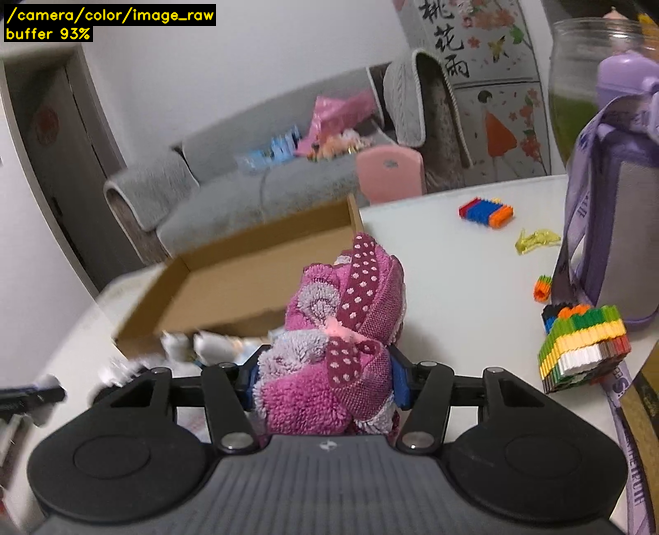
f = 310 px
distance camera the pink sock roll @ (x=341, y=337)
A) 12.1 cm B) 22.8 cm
A) 12.1 cm
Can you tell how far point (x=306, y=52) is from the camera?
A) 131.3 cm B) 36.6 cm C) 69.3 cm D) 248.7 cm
A) 131.3 cm
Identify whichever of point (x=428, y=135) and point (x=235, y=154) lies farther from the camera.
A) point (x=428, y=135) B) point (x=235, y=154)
B) point (x=235, y=154)
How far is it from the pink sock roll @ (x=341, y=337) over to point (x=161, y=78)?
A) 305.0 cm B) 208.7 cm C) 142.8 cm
B) 208.7 cm
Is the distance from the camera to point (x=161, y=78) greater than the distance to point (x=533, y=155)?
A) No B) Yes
B) Yes
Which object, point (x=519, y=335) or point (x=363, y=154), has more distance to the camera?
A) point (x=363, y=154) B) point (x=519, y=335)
A) point (x=363, y=154)
